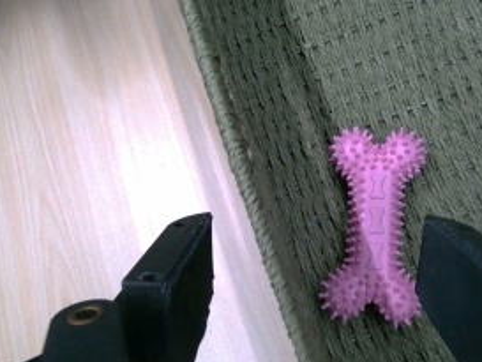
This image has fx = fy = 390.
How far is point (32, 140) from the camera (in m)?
0.311
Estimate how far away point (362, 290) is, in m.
0.216
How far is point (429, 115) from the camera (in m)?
0.259
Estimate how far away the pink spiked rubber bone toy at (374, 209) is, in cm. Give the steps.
Real span ≈ 9.4 cm
Opposite edges: (370, 305), (377, 144)
Span in pixels = sqrt((377 - 370)^2 + (305 - 144)^2) = 161 px
Depth = focal length * real span / span in pixels = 390 * 9.4 / 161 = 22.8 cm
